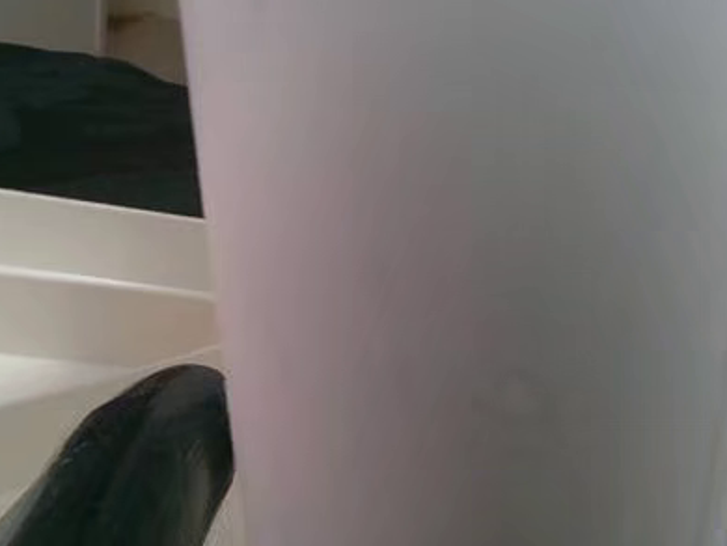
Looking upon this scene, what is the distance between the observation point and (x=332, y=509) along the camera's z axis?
60 millimetres

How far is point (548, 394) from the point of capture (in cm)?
5.5

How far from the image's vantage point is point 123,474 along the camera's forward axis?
0.067 metres

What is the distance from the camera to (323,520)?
6.1cm

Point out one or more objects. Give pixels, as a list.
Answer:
- leg (502, 323)

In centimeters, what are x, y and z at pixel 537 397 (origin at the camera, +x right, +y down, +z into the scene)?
(1.3, 0.9, 5.5)

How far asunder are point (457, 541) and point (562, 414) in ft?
0.042

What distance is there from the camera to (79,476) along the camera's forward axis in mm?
66

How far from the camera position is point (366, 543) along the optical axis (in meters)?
0.060

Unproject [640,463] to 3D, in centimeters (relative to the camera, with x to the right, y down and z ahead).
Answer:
(2.1, 1.4, 5.7)

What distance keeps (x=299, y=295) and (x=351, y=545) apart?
0.021 m

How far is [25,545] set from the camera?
2.32 inches

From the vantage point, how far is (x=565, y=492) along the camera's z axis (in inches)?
2.20
